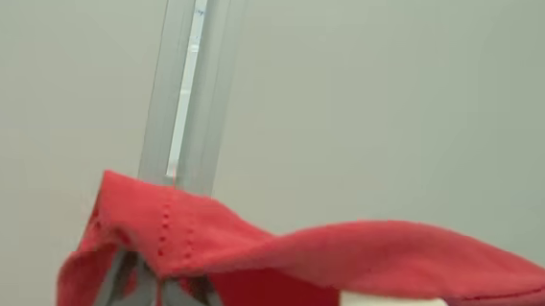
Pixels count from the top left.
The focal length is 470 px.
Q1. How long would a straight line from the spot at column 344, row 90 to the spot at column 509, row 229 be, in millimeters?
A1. 364 millimeters

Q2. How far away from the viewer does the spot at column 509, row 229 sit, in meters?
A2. 0.754 meters

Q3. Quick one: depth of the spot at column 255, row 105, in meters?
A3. 0.492 meters

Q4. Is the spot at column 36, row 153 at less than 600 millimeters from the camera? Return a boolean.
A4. true

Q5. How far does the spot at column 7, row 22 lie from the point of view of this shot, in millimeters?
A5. 347 millimeters

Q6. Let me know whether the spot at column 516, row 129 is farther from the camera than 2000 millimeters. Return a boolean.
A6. false

